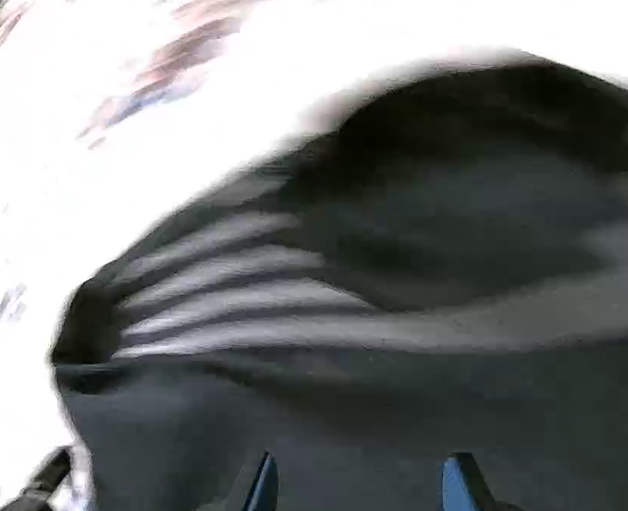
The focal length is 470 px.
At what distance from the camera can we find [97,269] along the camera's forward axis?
1.030 ft

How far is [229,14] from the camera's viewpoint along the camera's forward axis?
34.1 centimetres

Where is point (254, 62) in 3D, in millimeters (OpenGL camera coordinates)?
(-42, 133, -302)

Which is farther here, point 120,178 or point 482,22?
point 120,178

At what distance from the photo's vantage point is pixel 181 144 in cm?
31.3

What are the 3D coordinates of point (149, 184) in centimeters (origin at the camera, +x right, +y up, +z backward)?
(-11.5, 5.3, -31.7)

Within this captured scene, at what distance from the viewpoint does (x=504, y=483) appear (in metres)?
0.157

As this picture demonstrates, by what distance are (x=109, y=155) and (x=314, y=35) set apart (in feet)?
0.629

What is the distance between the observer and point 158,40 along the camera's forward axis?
38.7 centimetres

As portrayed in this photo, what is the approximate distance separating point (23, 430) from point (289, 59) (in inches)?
13.39

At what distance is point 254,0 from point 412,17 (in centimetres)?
14.5

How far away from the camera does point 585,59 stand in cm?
18.9

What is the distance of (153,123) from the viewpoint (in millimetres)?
341

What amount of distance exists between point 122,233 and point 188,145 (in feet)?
0.251

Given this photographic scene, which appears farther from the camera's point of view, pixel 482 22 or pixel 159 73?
pixel 159 73

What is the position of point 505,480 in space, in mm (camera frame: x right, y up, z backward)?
(75, -86, -158)

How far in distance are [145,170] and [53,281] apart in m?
0.124

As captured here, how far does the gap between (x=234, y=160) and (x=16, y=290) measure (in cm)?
26.6

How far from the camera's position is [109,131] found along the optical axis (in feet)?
1.228

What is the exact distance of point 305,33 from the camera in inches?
11.33
